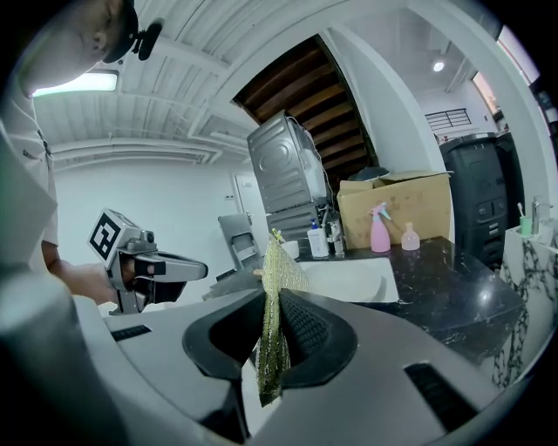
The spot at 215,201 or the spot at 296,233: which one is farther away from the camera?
spot at 215,201
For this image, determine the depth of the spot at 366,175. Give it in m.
1.19
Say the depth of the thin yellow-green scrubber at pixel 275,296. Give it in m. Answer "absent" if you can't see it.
0.10
